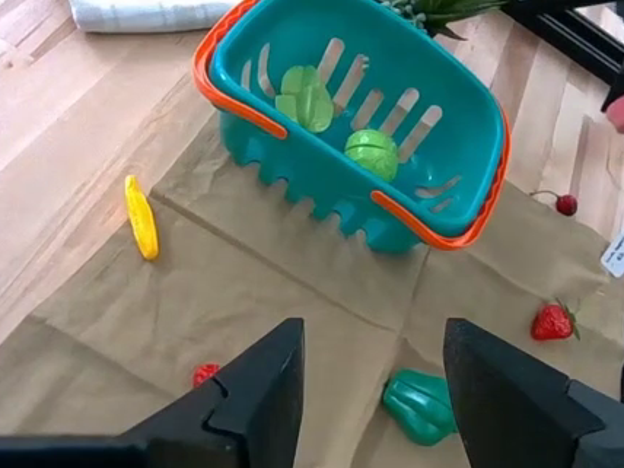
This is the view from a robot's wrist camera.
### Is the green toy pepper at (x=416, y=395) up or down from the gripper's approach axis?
down

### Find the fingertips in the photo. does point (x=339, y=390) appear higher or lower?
lower

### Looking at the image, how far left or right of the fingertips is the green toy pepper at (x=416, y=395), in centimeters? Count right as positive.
4.4

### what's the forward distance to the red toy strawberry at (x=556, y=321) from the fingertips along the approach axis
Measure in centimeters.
28.0

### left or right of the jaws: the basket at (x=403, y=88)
right

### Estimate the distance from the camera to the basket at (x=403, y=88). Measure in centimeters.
41.8

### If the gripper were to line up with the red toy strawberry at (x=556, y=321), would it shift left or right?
right

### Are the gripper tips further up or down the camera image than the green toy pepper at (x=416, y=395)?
up

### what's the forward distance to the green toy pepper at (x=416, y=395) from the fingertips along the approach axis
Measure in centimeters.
18.9

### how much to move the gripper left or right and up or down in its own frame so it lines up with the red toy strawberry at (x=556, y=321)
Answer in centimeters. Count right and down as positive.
(18.2, 13.8)

